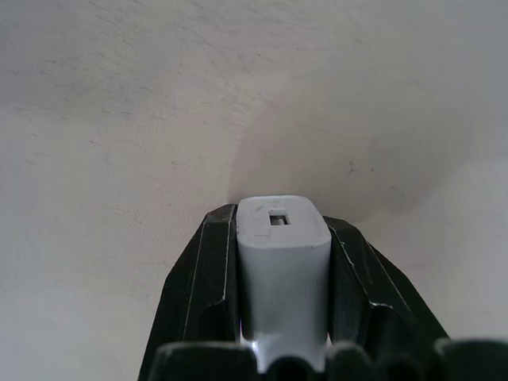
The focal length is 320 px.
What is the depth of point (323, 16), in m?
0.083
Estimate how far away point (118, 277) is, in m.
0.115
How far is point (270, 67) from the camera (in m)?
0.087
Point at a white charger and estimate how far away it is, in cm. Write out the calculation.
Location: (282, 233)
Opposite edges: (243, 285), (327, 282)
Apparent size = √((327 − 243)² + (285 − 282)²) = 84 px
True size ≈ 2.0 cm
Distance = focal length × true size ÷ apparent size = 320 × 2.0 ÷ 84 = 7.6 cm
